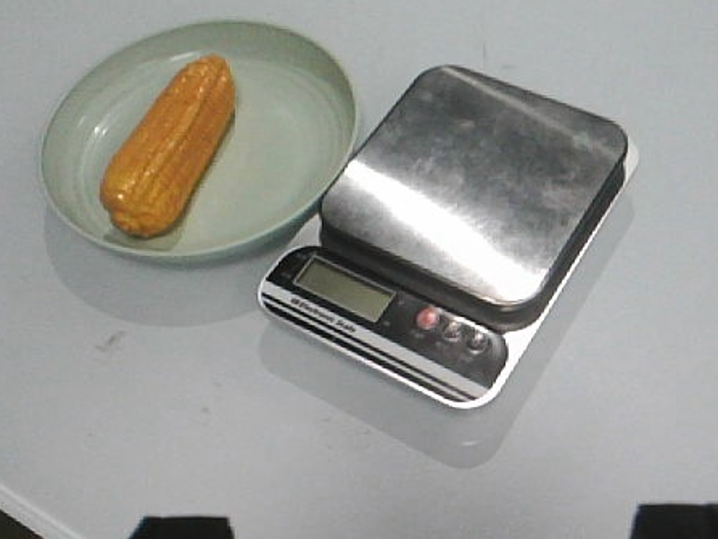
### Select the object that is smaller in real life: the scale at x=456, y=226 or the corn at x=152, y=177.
corn

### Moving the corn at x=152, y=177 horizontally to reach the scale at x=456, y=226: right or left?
right

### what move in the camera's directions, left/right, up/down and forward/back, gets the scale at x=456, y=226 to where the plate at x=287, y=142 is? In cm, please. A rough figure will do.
10 to the left, then 7 up, then 8 forward

